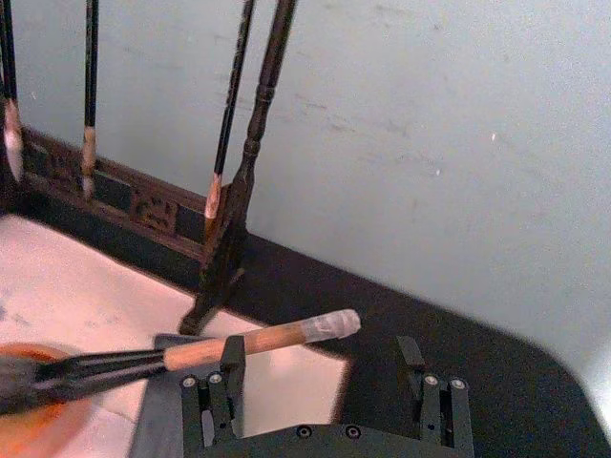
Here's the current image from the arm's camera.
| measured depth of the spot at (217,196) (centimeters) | 29.6 |
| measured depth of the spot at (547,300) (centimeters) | 42.9 |
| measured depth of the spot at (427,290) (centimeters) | 47.0 |
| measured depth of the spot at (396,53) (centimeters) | 37.8 |
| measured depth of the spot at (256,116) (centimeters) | 27.3 |
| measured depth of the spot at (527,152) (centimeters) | 37.6 |
